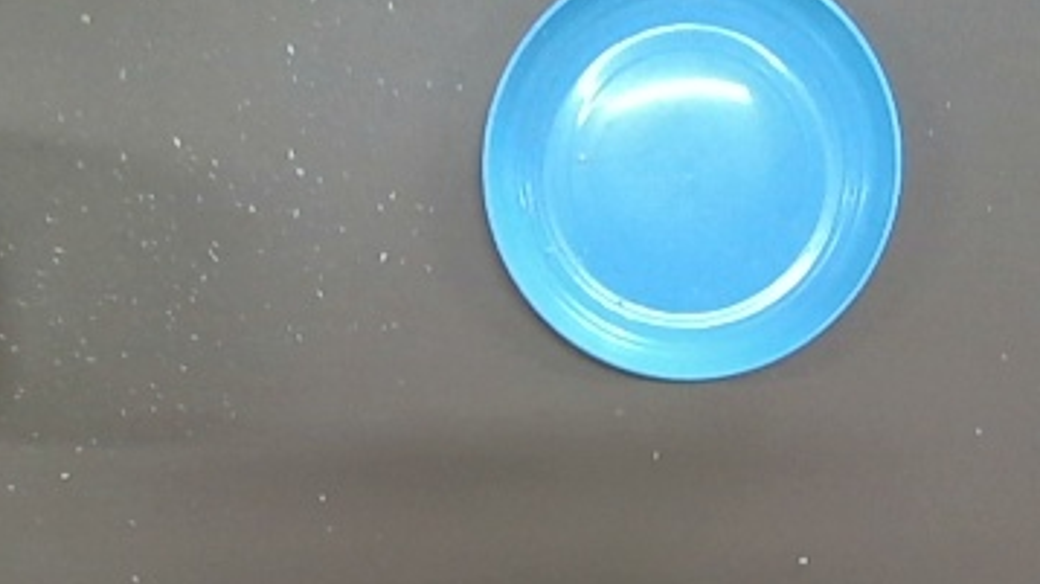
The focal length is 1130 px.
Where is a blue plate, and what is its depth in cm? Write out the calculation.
Location: (689, 158)
Endpoints: (483, 164), (899, 164)
Span in the image = 899 - 483 = 416 px
Physical span ≈ 19.7 cm
Depth = focal length × physical span / span in the image = 1130 × 19.7 / 416 = 53.5 cm
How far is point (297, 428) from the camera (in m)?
0.575
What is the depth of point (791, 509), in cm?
60.1
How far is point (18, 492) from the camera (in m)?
0.575
